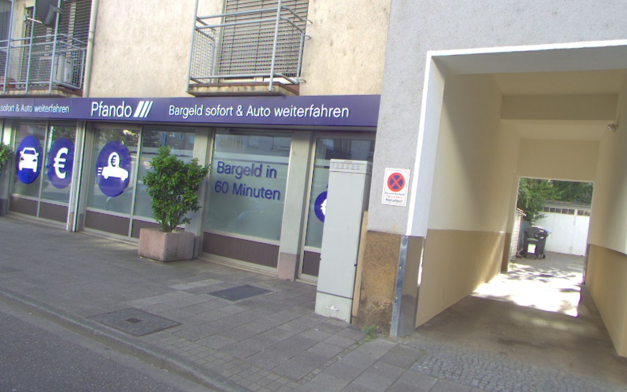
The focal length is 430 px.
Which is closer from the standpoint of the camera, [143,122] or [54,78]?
[143,122]

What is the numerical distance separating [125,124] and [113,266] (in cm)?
367

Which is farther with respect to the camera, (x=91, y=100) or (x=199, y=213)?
(x=91, y=100)

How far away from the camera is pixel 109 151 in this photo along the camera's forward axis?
32.6ft

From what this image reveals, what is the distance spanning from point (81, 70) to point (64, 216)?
3.31 m

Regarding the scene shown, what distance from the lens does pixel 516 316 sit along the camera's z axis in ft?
22.1

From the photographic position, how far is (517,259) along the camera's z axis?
1880 centimetres

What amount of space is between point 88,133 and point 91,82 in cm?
111

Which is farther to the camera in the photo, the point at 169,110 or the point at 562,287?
the point at 562,287

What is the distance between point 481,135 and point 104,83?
8132 mm

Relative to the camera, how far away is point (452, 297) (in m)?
6.95

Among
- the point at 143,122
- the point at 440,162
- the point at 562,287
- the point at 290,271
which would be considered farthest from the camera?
the point at 562,287

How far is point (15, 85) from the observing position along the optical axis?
11.8 m

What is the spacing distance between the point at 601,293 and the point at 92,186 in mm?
11203

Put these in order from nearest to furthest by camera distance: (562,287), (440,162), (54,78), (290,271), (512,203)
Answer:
(440,162) < (290,271) < (54,78) < (562,287) < (512,203)

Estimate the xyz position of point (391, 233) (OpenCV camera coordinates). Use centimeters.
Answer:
(90, 41, 491)

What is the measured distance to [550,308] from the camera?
7.75 meters

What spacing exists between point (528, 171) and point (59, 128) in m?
14.1

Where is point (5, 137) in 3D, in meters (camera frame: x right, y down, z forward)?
(-8.14, -1.47, 12.06)

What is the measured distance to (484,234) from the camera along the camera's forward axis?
9054 millimetres

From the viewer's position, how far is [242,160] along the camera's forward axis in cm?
860

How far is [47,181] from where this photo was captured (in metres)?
11.0

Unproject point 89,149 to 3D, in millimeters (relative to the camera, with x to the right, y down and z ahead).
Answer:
(-5096, -1013, 10282)
